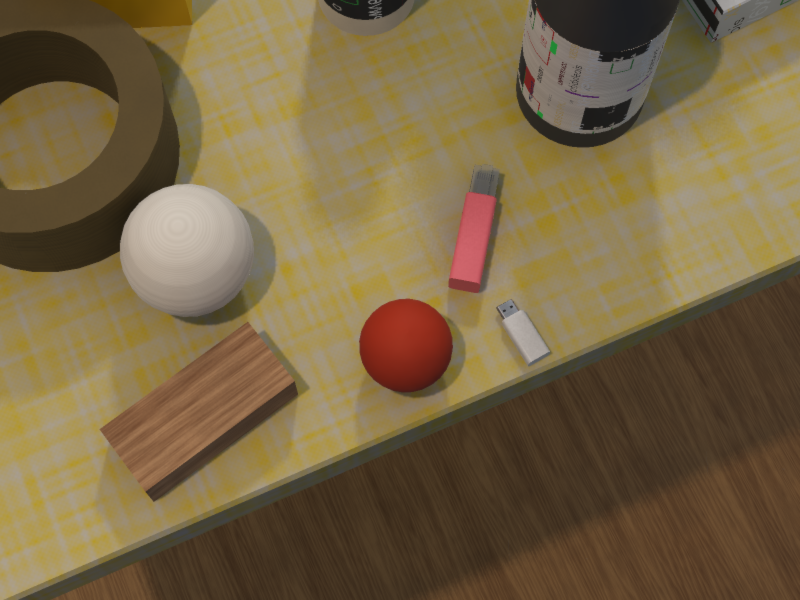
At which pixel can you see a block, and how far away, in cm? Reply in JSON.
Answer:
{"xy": [200, 411], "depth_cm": 60.6}

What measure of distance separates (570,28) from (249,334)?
18.4cm

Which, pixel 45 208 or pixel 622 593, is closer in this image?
pixel 45 208

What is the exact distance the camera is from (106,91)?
2.213 feet

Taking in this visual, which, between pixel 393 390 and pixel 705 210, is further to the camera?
pixel 705 210

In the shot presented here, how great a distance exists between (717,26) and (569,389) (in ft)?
2.102

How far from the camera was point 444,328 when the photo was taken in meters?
0.608

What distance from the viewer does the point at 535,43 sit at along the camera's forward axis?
61.2cm

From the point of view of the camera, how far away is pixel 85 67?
66.0cm

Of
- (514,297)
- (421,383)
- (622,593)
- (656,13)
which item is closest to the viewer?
(656,13)

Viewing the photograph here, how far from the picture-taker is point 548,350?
2.071ft

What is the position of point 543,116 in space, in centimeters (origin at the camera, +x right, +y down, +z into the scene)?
(6.5, -8.3, 65.5)

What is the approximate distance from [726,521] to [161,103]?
77.5cm

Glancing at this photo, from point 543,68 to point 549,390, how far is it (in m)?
0.686

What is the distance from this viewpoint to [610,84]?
0.610m

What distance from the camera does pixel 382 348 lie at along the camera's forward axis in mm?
600

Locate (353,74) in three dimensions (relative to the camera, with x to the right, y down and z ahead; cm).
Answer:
(-2.2, -10.6, 68.2)

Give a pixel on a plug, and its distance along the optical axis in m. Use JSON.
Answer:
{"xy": [474, 230], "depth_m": 0.641}

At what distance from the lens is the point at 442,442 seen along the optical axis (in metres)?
1.263
